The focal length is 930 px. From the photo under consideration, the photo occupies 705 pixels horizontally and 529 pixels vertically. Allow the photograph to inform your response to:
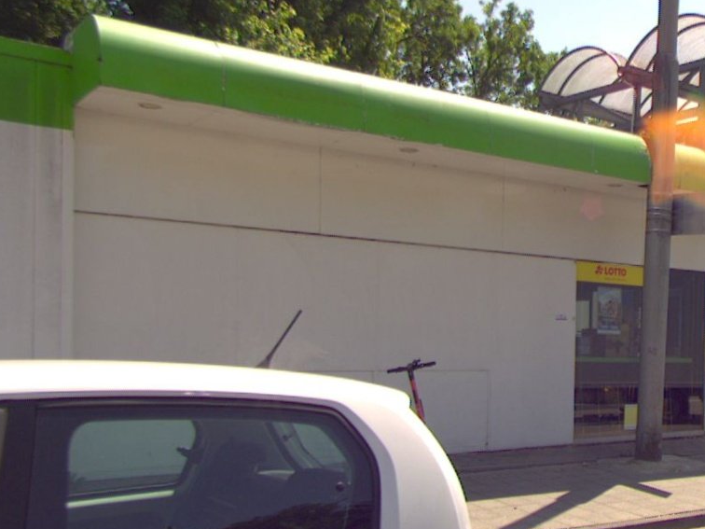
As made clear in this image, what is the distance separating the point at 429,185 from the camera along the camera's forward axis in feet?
36.0

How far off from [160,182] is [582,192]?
5.41 meters

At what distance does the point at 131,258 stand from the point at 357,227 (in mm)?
2394

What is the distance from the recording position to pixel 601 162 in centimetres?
1070

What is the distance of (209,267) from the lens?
978 cm

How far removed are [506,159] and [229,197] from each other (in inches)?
117

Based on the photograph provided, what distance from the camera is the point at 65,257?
353 inches

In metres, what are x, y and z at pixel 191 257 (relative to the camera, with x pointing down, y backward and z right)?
(-0.06, -9.69, -1.53)

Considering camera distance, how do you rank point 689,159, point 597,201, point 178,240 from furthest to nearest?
point 597,201 → point 689,159 → point 178,240

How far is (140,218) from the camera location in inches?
374

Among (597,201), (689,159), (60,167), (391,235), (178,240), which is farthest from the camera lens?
(597,201)

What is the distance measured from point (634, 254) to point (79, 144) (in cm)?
708

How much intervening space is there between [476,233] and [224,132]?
3.17 m

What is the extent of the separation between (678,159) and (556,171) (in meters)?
1.71

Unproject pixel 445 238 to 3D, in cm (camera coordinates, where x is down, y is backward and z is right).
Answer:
(-30, -1103, 110)

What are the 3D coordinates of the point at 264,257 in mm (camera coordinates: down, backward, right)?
(-54, -10042, -869)

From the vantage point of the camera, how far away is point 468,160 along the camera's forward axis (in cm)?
1103

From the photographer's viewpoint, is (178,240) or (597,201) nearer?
(178,240)

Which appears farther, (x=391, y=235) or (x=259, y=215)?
(x=391, y=235)

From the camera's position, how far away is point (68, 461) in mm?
2720

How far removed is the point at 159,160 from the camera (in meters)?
9.59

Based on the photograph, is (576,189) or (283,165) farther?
(576,189)

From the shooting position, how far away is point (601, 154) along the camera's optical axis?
1071cm
